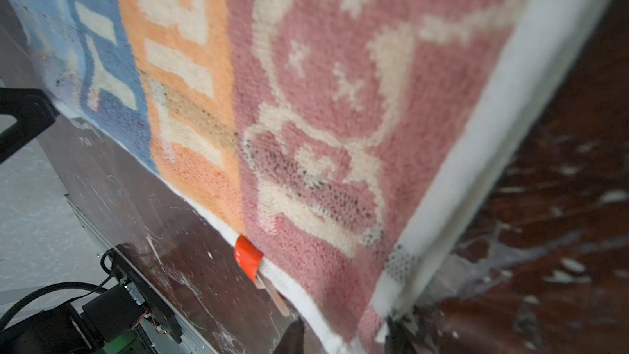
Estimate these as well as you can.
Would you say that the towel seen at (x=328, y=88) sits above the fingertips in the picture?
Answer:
yes
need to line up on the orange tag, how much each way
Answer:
4.0 centimeters left / 0.9 centimeters up
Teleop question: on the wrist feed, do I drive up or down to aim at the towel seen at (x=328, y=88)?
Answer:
up
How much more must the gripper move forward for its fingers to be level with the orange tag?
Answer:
2.9 centimeters
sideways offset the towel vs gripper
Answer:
0.2 centimeters left
